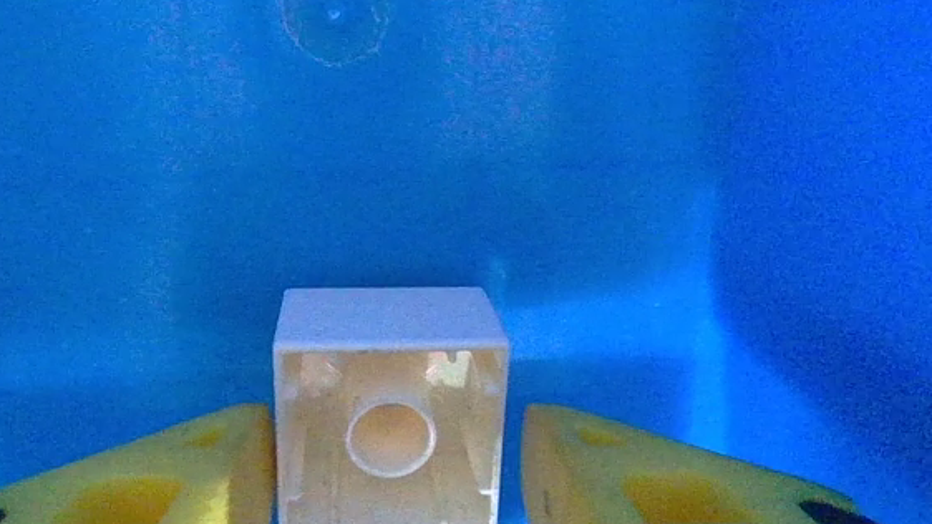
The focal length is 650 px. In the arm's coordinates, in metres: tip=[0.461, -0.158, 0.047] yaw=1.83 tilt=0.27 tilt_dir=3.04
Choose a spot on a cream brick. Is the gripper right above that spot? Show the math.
Cream brick: at (388, 430)
Going straight down, the gripper lands at: (397, 439)
Offset right in the image ≈ -0.001 m
Offset up in the image ≈ 0.003 m
Image right, in the arm's axes = (cos(yaw), sin(yaw)) = (cos(1.83), sin(1.83)) = (-0.256, 0.967)
Image up, in the arm's axes = (-sin(yaw), cos(yaw)) = (-0.967, -0.256)
Move = offset right × image right + offset up × image up = -0.001 × (-0.256, 0.967) + 0.003 × (-0.967, -0.256) = (-0.003, -0.002) m
New position = tip + move = (0.461, -0.158) + (-0.003, -0.002) = (0.458, -0.160) m
Length of the move = √((-0.003)² + (-0.002)²) = 0.004 m
Lined up (within 0.02 m)? 0.004 < 0.02, so yes
